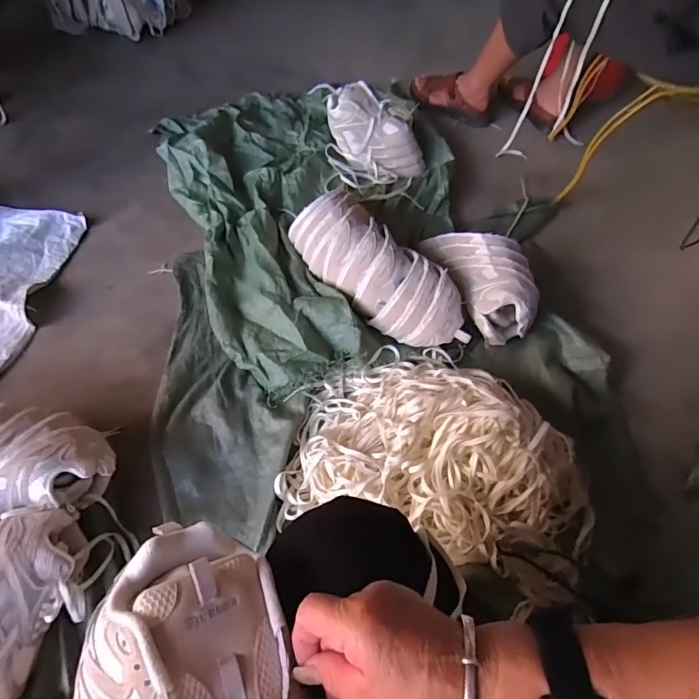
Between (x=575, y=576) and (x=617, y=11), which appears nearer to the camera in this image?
(x=575, y=576)

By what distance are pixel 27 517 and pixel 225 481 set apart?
0.901ft

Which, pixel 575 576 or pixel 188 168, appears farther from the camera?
pixel 188 168

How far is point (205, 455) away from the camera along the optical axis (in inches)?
31.86

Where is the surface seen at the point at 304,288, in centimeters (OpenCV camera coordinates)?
(-9.0, -12.3, 93.9)

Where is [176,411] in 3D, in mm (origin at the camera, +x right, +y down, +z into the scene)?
(-311, 112, 843)

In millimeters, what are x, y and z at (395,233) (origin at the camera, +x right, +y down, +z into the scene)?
(103, -260, 1048)

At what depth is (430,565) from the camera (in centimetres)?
38.4

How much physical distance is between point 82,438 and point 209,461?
0.20 metres

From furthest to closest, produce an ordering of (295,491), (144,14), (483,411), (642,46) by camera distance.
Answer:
(144,14)
(642,46)
(295,491)
(483,411)

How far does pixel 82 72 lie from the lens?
161.2cm

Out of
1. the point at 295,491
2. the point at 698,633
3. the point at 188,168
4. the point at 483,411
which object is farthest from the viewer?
the point at 188,168

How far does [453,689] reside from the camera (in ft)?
0.81

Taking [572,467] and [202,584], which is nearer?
[202,584]

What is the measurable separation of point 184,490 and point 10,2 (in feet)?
6.13

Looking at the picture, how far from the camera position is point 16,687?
0.60 metres

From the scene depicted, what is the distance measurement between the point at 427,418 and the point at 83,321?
0.74 meters

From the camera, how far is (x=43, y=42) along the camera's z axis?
5.544ft

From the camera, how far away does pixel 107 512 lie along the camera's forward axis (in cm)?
72.3

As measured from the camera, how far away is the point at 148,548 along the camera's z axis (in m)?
0.33

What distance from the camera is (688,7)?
861 mm

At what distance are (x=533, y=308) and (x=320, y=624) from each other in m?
0.77

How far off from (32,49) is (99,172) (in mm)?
885
